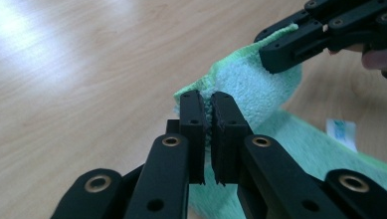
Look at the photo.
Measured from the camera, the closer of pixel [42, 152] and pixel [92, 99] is pixel [42, 152].
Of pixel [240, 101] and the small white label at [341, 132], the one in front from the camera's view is pixel [240, 101].
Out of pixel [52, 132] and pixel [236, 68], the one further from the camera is pixel [52, 132].
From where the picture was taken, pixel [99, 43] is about 10.4 in away.
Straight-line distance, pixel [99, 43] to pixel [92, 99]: 3.6 in.
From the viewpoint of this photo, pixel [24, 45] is 9.9 in away.
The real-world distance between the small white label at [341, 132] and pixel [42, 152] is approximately 10.4 in.
